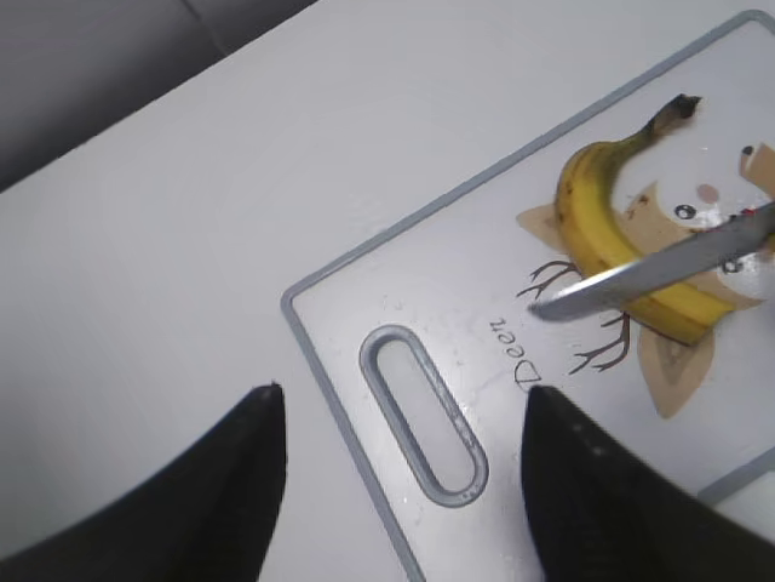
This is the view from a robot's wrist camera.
- how far sideways is the blade at [660, 270] from the tool tip
(Unit: m) Positive means right.
= 0.14
- In which lateral direction, left or right, does the banana at [592, 204] sit relative to the gripper?
= right
